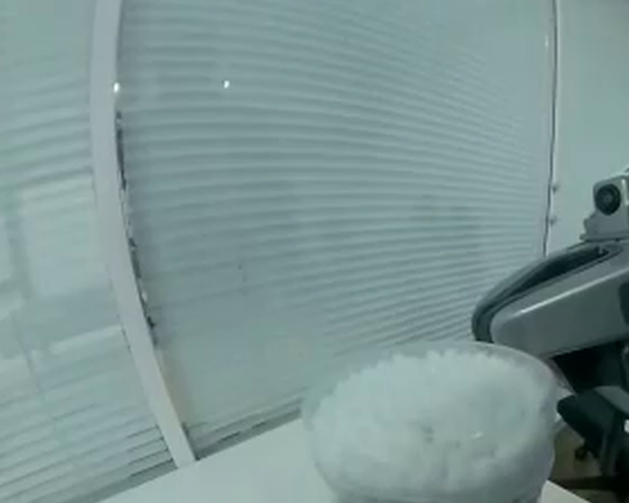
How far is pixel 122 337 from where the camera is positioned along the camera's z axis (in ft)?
1.56

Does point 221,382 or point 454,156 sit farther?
point 454,156

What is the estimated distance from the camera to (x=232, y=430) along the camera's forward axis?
1.791ft

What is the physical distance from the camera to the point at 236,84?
0.53 m

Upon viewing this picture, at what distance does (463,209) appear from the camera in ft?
2.43

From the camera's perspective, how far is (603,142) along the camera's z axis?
3.340 ft

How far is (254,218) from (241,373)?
247 millimetres

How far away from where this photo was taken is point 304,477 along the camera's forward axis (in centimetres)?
41.9

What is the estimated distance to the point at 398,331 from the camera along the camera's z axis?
0.68m

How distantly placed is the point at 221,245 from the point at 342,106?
0.30 metres

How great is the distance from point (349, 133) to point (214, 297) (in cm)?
34.7

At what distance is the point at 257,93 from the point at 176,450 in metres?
0.55

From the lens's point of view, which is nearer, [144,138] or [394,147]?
[144,138]

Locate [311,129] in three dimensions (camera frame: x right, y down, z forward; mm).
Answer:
(-11, -198, 582)

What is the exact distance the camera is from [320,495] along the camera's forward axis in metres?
0.38

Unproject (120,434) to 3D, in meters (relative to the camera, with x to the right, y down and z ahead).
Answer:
(-0.312, 0.248, 0.467)

